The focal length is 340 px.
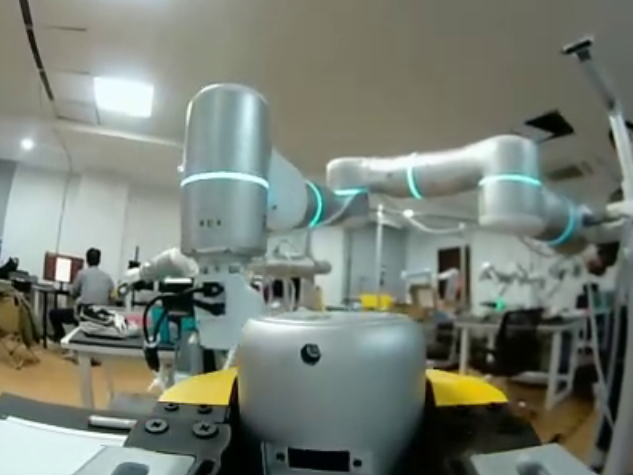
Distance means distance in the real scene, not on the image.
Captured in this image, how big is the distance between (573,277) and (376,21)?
9.401ft

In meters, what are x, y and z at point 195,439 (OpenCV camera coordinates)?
(-0.028, 0.046, 0.065)

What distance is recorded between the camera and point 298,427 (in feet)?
0.223

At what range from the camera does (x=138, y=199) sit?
419.6 cm

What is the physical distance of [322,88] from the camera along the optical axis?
8.539ft

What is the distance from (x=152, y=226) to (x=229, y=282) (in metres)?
4.478

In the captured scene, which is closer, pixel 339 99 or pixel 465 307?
pixel 339 99

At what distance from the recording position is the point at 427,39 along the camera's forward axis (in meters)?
1.868

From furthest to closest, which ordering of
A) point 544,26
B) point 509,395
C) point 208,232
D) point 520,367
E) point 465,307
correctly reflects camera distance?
point 465,307, point 509,395, point 520,367, point 544,26, point 208,232

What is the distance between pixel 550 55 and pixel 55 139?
16.725ft

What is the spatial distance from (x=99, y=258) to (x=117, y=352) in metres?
2.841

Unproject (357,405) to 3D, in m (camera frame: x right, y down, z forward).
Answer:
(0.008, 0.037, 0.068)

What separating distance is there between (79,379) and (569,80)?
4.871m

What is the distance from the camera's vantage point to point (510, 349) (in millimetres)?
2208

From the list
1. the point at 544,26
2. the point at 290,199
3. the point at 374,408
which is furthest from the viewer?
the point at 544,26

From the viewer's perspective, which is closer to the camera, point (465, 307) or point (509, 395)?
point (509, 395)

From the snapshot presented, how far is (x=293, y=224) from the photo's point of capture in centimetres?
47.9

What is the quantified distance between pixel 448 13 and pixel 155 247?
13.856 ft

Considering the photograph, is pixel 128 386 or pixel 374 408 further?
pixel 128 386

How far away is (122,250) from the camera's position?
4.004m

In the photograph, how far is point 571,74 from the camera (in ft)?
5.930

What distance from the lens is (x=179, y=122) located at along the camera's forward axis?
10.585 feet

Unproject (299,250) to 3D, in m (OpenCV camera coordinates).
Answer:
(-0.106, 0.081, 2.143)
